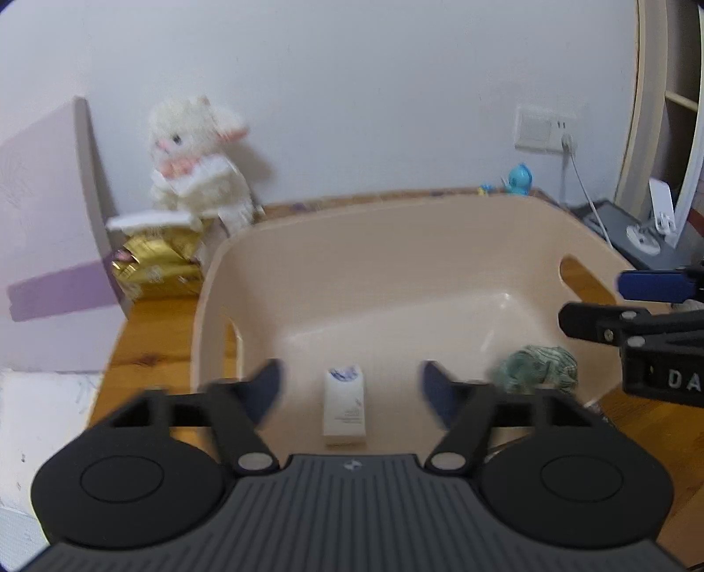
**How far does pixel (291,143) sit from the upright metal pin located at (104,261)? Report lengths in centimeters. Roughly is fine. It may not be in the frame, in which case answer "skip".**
skip

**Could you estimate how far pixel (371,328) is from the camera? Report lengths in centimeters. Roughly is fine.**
30 cm.

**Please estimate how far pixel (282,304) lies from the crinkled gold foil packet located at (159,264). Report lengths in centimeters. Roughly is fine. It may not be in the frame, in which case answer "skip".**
Around 18 cm, point to point.

